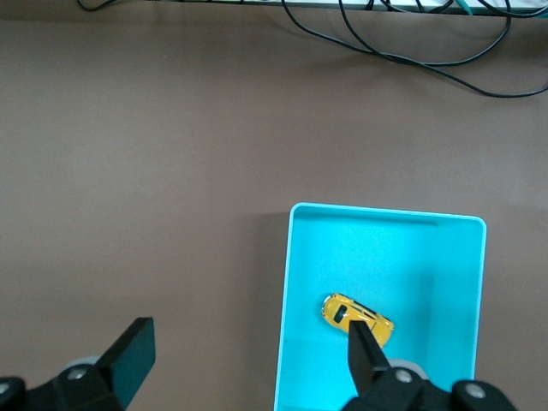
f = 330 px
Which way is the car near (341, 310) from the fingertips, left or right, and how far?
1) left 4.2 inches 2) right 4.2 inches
2) right 4.2 inches
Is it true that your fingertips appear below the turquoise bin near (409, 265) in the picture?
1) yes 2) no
1) yes
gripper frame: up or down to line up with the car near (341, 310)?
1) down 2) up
1) down
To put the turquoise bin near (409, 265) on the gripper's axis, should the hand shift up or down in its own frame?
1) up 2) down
2) down
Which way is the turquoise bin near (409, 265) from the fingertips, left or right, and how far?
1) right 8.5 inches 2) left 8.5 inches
1) right 8.5 inches
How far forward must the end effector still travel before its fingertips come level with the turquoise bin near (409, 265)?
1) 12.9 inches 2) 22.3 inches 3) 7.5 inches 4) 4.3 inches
1) 12.9 inches
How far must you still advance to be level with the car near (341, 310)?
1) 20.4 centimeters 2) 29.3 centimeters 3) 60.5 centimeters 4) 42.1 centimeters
2) 29.3 centimeters
